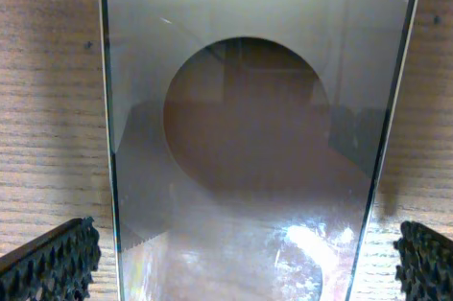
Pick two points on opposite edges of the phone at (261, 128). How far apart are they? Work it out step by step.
Physical size ≈ 8.0 cm
Endpoints: (107, 128), (389, 128)
Size in the image = 389 − 107 = 282 px
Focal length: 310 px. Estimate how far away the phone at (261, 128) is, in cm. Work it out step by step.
Distance from the camera = focal length × physical size / size in the image = 310 × 8.0 / 282 = 8.8 cm
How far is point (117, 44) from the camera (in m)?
0.080
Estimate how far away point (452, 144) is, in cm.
9.7
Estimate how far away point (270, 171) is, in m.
0.092
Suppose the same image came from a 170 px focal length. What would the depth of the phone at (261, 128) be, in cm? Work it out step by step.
Distance from the camera = focal length × physical size / size in the image = 170 × 8.0 / 282 = 4.8 cm
